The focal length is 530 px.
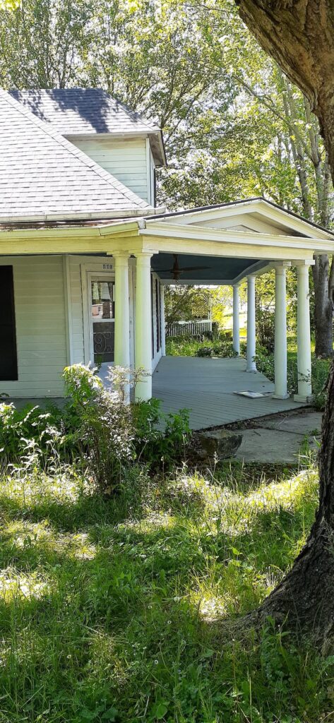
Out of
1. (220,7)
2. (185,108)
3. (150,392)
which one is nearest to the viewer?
(150,392)

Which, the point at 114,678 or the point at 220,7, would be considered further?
the point at 220,7

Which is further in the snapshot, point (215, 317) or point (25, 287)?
point (215, 317)

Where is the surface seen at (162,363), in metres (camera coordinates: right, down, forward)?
(-0.15, 0.06, 16.55)

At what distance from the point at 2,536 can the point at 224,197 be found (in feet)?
59.3

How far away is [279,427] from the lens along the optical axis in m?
7.93

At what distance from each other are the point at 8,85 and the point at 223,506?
25.9 m

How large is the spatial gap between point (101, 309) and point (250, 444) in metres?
4.50

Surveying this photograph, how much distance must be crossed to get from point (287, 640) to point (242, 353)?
18.4 metres

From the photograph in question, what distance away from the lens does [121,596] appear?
10.5 ft

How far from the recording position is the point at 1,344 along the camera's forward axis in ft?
31.9

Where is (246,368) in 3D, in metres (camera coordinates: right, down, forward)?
(2.14, 0.20, 14.20)

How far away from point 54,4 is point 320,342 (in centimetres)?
1955

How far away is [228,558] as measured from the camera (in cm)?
362

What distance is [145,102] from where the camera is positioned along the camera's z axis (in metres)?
24.0

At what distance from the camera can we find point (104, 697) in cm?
237

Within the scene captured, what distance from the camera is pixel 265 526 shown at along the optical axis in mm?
4195

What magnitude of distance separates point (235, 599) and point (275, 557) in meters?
0.59

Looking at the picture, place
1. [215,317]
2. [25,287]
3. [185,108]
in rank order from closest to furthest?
[25,287] < [185,108] < [215,317]

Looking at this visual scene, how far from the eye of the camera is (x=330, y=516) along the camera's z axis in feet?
8.18

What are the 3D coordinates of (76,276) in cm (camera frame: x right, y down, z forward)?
(-165, -155, 964)

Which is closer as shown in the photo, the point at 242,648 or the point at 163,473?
the point at 242,648

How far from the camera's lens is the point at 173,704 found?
92.7 inches
